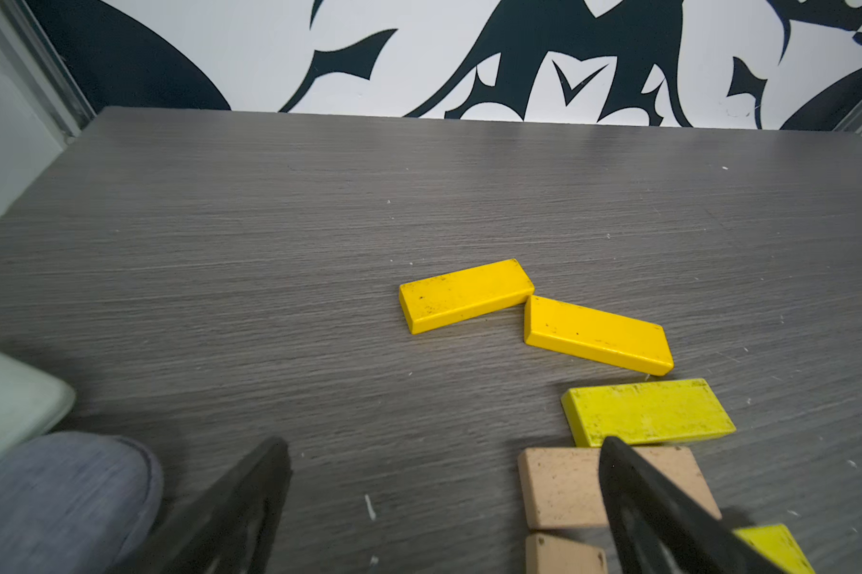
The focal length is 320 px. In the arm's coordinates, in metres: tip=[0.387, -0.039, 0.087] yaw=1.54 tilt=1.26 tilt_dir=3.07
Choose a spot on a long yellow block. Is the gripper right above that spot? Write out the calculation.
Long yellow block: at (588, 333)
Going straight down, the gripper lands at: (417, 512)
Gap right in the picture ≈ 0.103 m
Gap up in the picture ≈ 0.089 m
Picture right, in the arm's axes = (cos(yaw), sin(yaw)) = (cos(1.54), sin(1.54)) = (0.031, 1.000)
Picture up, in the arm's axes = (-sin(yaw), cos(yaw)) = (-1.000, 0.031)
Move = gap right × picture right + gap up × picture up = 0.103 × (0.031, 1.000) + 0.089 × (-1.000, 0.031) = (-0.086, 0.106) m
Target = tip + move = (0.387, -0.039) + (-0.086, 0.106) = (0.301, 0.067) m
Distance to move = √((-0.086)² + 0.106²) = 0.136 m
Lined up (within 0.02 m)? 0.136 ≥ 0.02, so no
